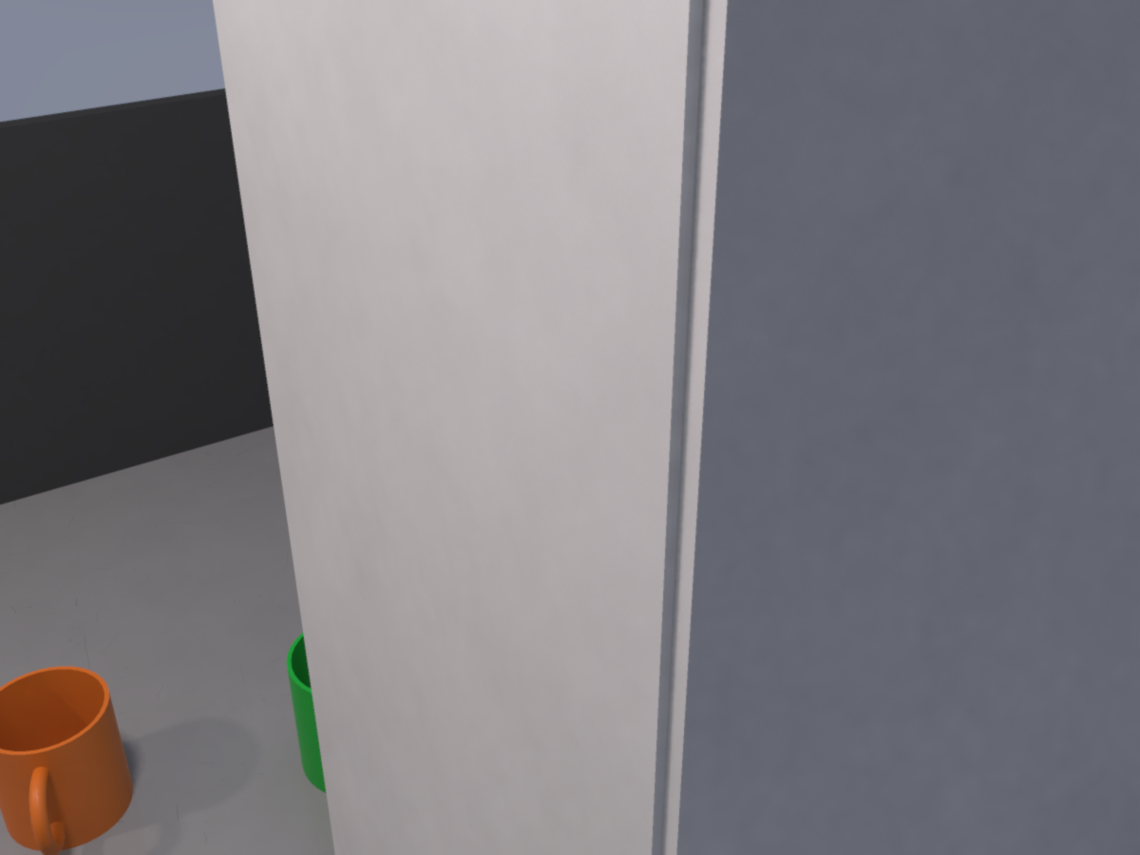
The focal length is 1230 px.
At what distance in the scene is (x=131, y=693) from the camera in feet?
3.10

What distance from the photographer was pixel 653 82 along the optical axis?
266 millimetres

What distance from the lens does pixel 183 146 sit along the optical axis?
112.2 cm

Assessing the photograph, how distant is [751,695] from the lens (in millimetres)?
351

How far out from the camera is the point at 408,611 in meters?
0.52

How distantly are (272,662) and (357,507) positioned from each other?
47.8 centimetres

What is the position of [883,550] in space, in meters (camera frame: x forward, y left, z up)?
(0.355, -0.091, -0.036)

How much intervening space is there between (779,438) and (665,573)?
46 millimetres

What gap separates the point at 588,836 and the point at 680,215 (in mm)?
234

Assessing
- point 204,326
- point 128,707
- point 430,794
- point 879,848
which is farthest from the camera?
point 204,326

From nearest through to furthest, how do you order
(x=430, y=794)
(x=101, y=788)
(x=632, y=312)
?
(x=632, y=312) < (x=430, y=794) < (x=101, y=788)

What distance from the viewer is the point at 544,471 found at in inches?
14.42

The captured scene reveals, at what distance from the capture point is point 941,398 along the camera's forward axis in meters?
0.34

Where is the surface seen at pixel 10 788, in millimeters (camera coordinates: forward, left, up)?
(786, 359, -232)

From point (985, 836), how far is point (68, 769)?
0.58 metres

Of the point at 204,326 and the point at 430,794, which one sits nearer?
the point at 430,794

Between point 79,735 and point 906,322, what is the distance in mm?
655

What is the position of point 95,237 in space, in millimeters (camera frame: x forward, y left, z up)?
(1113, 431, 173)

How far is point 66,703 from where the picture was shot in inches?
33.59

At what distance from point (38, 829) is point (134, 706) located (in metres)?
0.18

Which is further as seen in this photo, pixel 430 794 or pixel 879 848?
pixel 430 794

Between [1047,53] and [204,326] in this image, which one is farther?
[204,326]

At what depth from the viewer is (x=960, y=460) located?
0.36 meters
